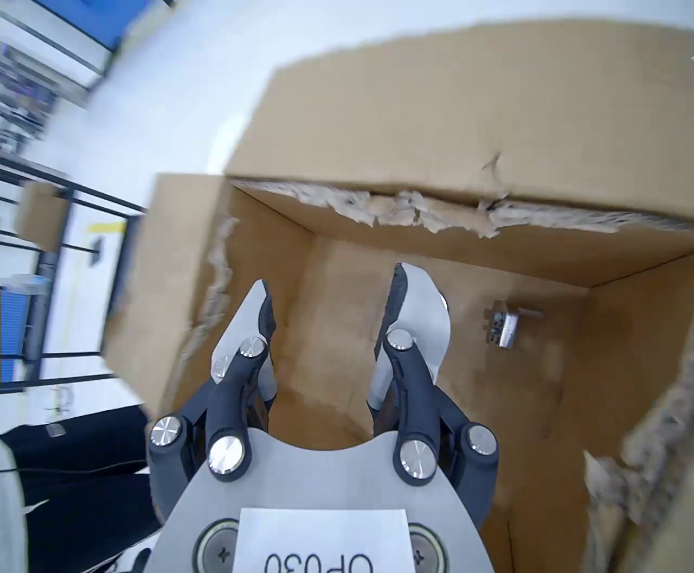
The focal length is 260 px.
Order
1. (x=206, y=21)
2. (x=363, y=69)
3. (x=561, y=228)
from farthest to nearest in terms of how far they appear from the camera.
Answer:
1. (x=206, y=21)
2. (x=363, y=69)
3. (x=561, y=228)

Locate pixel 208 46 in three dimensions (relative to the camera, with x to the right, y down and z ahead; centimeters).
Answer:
(-99.4, -178.3, 191.4)

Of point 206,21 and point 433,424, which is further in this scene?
point 206,21

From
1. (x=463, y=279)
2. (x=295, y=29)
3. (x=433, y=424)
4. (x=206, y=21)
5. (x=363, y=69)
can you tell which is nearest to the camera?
(x=433, y=424)

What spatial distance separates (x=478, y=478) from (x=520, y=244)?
14.3 centimetres

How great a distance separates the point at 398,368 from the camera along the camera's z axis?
0.261 ft

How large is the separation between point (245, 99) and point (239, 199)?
1749mm

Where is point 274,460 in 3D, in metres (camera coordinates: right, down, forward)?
(-0.015, 0.046, 0.063)

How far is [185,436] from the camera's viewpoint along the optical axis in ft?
0.222

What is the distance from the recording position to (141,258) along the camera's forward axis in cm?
25.7

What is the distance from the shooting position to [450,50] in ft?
0.499

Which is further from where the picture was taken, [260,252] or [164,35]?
[164,35]

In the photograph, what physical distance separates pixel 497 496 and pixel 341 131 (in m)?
0.339

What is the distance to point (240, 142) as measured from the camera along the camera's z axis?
0.752ft

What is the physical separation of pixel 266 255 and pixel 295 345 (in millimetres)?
132

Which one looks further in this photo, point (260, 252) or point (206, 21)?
point (206, 21)

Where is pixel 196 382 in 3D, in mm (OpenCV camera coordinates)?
(-123, 93, 224)

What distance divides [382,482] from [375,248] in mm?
265

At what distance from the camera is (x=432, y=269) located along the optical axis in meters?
0.278

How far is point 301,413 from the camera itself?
0.994 ft

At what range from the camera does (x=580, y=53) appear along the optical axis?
0.118m

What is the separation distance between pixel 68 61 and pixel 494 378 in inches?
187.02

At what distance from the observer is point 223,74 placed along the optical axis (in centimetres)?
174.0
